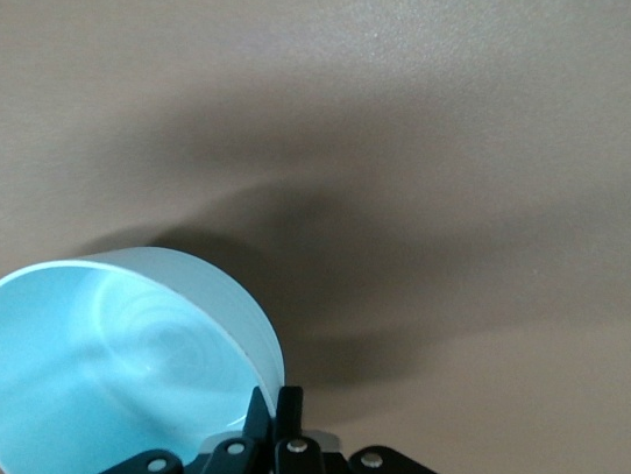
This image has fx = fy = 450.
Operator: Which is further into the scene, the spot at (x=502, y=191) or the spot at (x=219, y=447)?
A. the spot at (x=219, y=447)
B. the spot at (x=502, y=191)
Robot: B. the spot at (x=502, y=191)
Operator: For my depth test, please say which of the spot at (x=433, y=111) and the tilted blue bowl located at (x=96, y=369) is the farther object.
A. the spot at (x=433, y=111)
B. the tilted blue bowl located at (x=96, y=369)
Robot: B. the tilted blue bowl located at (x=96, y=369)
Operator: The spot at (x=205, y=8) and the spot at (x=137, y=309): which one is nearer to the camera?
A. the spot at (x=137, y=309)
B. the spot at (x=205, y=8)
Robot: B. the spot at (x=205, y=8)
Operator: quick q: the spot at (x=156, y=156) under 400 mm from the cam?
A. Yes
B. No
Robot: A. Yes
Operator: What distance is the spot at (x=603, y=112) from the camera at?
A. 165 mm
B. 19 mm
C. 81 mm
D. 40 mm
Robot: A. 165 mm
